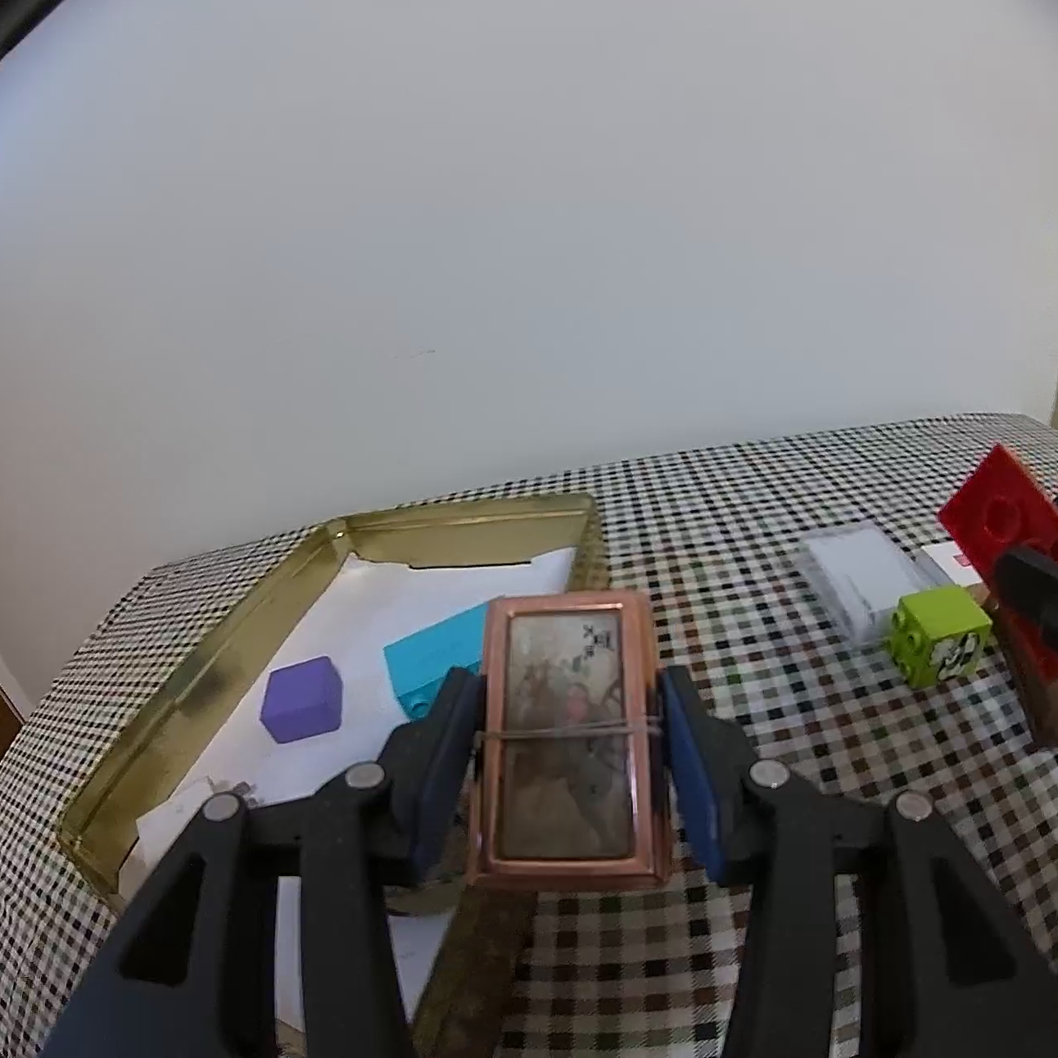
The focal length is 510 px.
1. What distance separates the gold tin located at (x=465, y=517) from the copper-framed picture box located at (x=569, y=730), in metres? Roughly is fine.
0.24 metres
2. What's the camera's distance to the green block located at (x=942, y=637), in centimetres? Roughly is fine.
16 centimetres
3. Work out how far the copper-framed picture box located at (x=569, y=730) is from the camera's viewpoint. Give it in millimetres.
100 millimetres
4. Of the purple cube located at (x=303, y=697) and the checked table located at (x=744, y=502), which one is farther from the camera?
The checked table
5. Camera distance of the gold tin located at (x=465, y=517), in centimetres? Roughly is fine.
32 centimetres
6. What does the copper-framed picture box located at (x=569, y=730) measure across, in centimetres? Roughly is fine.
4 centimetres
